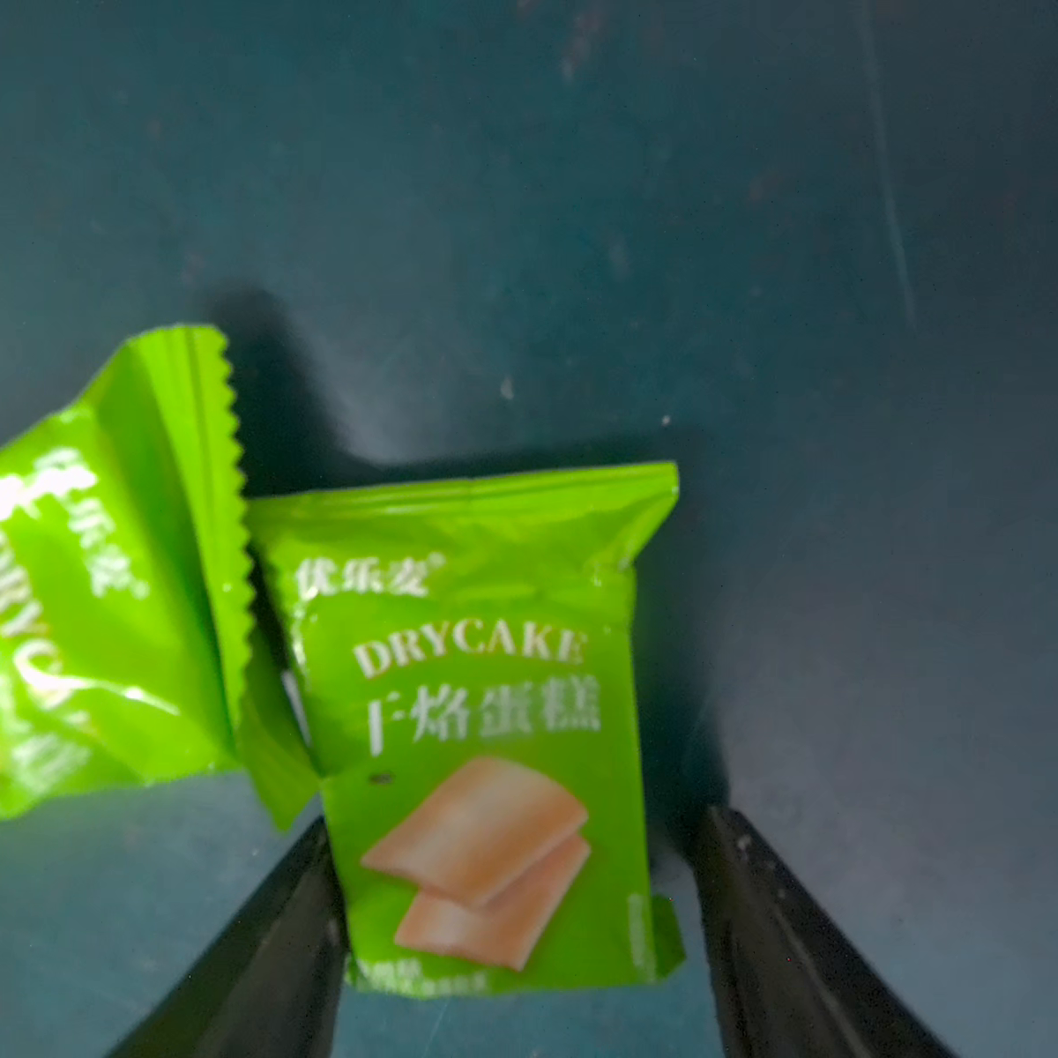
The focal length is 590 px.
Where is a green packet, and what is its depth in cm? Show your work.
Location: (451, 592)
Edge pixels: (461, 481), (499, 991)
Size in the image = sqrt((499 - 461)^2 + (991 - 481)^2) = 511 px
Real size: about 6.7 cm
Depth = focal length * real size / size in the image = 590 * 6.7 / 511 = 7.7 cm
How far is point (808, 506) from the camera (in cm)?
8.5
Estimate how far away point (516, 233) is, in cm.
7.6
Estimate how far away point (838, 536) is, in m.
0.086
